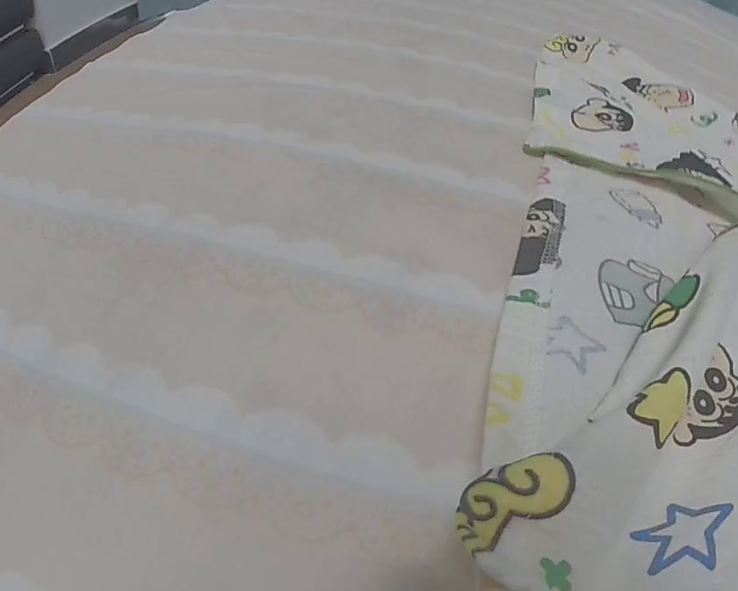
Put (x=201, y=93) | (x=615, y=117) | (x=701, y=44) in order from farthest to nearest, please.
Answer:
(x=701, y=44) → (x=201, y=93) → (x=615, y=117)

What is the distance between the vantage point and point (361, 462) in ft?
0.434

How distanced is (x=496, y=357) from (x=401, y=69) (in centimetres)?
25.8

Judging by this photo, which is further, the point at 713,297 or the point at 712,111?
the point at 712,111

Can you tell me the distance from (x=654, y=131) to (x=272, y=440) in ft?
0.909

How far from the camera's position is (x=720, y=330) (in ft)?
0.447

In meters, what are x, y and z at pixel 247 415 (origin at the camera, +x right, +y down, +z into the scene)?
(-0.040, 0.036, 0.147)

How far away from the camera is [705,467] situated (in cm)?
10.2

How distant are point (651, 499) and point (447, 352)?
0.083 meters

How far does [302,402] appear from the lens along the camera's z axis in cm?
14.8

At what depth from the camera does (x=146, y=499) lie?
0.130 metres

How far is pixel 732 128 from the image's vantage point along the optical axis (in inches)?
10.28

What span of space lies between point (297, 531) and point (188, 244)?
0.435ft

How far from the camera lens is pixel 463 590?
0.103m

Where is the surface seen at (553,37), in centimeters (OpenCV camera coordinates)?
(16.1, -26.7, 41.2)

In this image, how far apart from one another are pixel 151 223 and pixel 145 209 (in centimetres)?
1.4

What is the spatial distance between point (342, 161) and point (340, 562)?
7.47 inches

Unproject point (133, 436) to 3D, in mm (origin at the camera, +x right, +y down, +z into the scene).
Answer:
(-78, 41, 145)

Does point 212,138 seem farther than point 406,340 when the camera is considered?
Yes

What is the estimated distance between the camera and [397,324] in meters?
0.167

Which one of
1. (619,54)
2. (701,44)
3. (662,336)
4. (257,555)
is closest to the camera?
(257,555)

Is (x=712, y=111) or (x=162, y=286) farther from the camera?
(x=712, y=111)

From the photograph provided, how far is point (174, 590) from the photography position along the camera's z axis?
0.112 m
